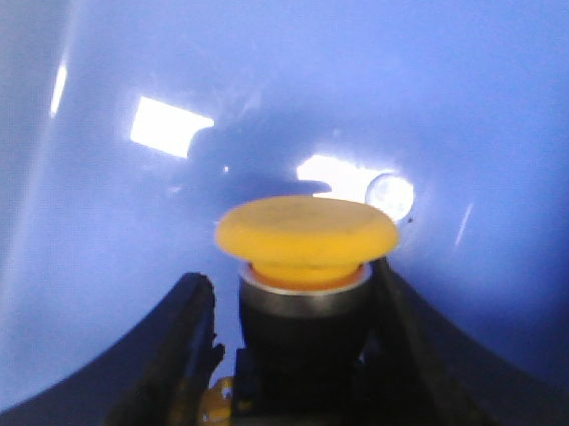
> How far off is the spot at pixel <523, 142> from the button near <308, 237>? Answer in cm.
9.4 centimetres
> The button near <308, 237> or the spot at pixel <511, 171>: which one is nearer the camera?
the button near <308, 237>
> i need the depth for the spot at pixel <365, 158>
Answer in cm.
15.9 centimetres
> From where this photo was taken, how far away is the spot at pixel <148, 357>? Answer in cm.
8.3 centimetres
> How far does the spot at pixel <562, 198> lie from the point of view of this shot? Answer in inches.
6.3 inches
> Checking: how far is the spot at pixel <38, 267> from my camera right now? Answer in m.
0.159 metres
